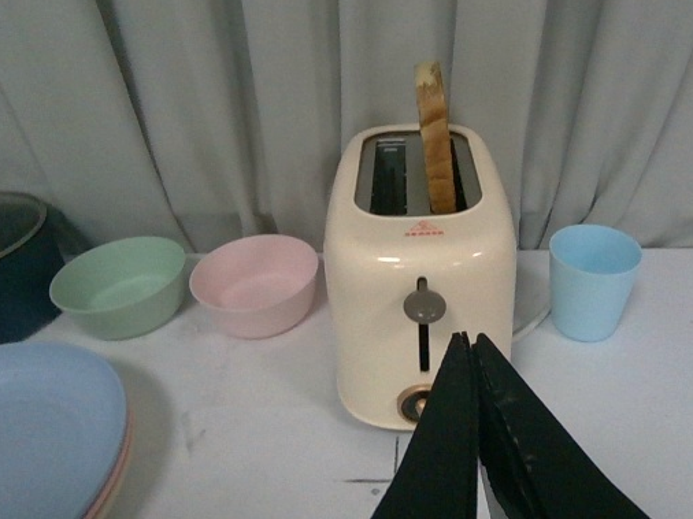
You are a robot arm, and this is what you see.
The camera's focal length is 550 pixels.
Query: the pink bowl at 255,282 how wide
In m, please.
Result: about 0.111 m
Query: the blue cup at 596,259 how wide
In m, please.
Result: about 0.064 m
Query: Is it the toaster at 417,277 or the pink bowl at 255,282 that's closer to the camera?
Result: the toaster
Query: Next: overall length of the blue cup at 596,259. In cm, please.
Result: about 10.0 cm
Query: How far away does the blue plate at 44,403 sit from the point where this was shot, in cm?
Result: about 41.6 cm
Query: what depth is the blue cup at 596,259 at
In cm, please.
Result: about 48.6 cm
